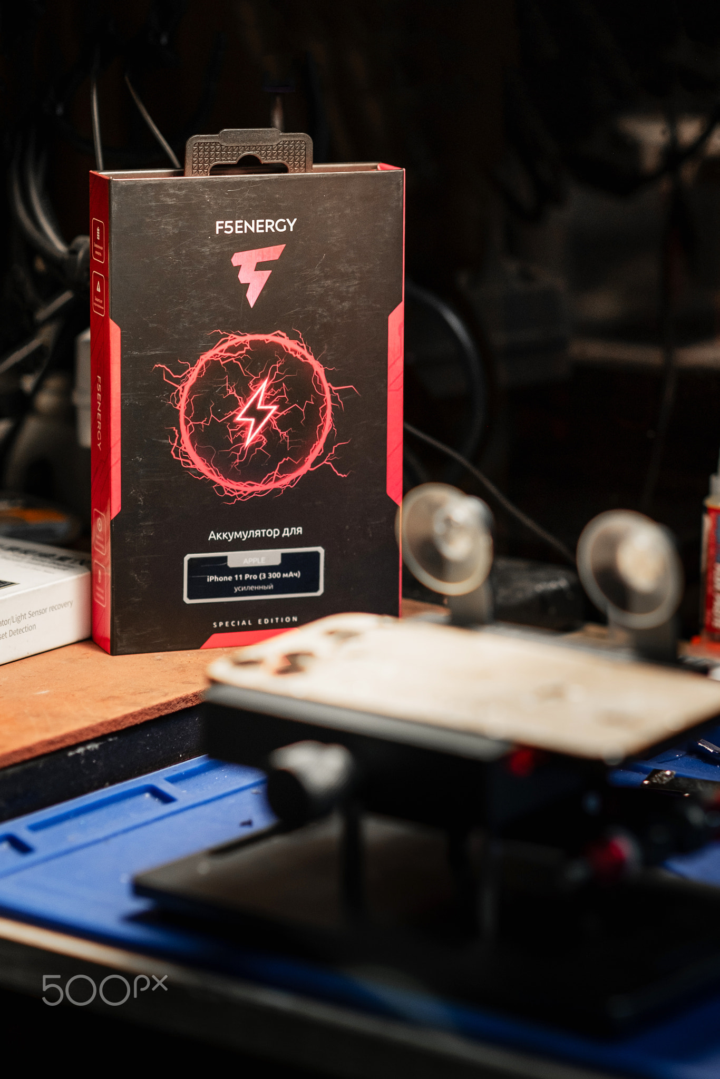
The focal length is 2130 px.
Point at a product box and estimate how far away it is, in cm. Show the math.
Location: (246, 393)
Opposite edges: (229, 643), (263, 134)
Size in pixels = sqrt((263 - 229)**2 + (643 - 134)**2) = 510 px
Physical size ~ 17.8 cm
Distance from the camera = focal length * physical size / size in pixels = 2130 * 17.8 / 510 = 74.3 cm
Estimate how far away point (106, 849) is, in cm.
64.5
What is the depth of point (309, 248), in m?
0.740
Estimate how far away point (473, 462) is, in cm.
86.5
